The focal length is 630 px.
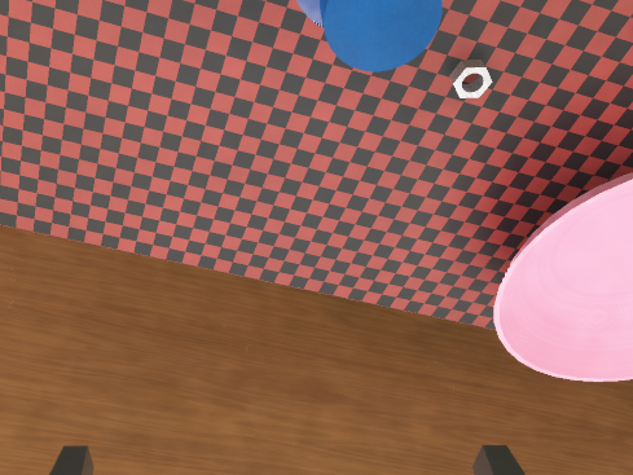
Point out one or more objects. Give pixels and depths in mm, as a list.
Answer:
- nut (477,84): 317 mm

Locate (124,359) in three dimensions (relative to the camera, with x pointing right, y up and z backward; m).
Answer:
(-0.190, -0.121, -0.606)

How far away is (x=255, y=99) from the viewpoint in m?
0.315

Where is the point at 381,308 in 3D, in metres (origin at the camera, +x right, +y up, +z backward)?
(0.079, -0.089, -0.802)

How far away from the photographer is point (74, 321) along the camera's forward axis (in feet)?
2.016

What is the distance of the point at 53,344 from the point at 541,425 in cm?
54.8

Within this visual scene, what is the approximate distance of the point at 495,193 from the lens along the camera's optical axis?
0.370m

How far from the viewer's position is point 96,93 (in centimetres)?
30.4

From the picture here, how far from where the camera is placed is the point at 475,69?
307mm

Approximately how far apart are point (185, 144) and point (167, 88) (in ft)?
0.111

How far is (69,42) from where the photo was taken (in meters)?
0.285

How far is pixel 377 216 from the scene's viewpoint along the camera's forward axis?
0.375m

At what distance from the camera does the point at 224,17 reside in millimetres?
286

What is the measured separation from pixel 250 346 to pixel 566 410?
0.392 meters
